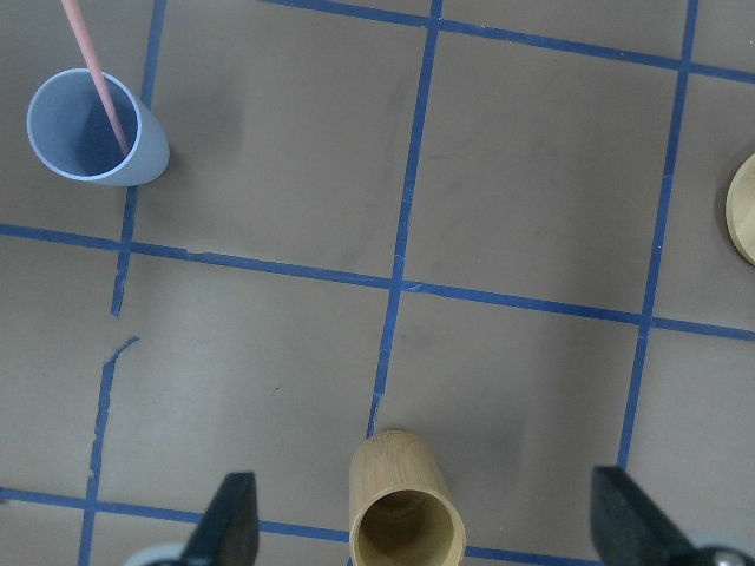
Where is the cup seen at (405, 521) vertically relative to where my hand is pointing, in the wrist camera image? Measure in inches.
down 7.1

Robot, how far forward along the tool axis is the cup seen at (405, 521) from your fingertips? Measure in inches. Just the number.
11.9

